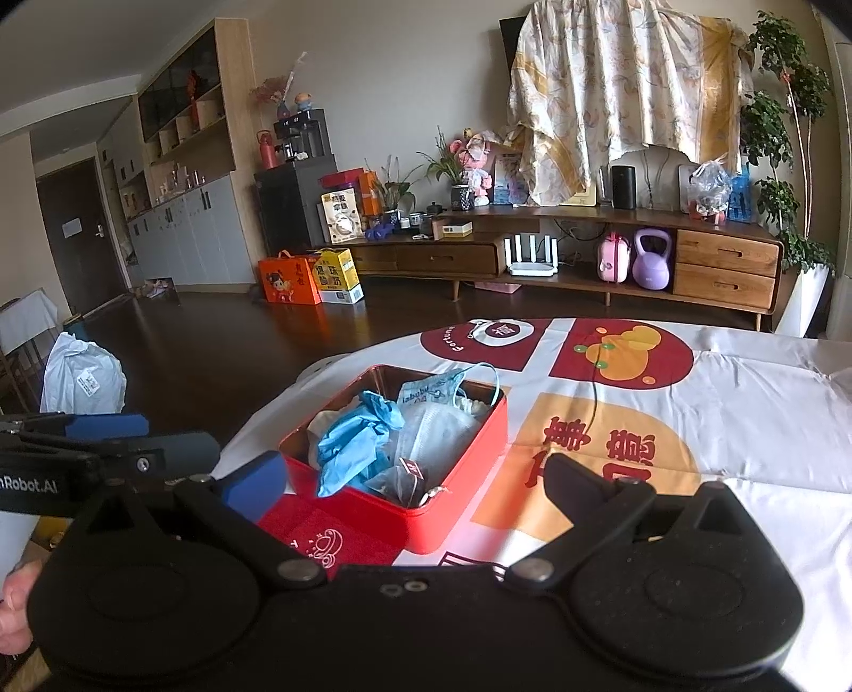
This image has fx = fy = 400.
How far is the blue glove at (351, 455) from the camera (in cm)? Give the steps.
Physical size ≈ 10.7 cm
Edge pixels: (317, 493), (397, 405)
Size in the image = √((397 - 317)² + (493 - 405)²) = 119 px
Depth = focal length · physical size / size in the image = 400 · 10.7 / 119 = 36.0 cm
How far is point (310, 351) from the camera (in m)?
1.880
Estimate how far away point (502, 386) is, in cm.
52.4
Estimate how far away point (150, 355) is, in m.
2.262
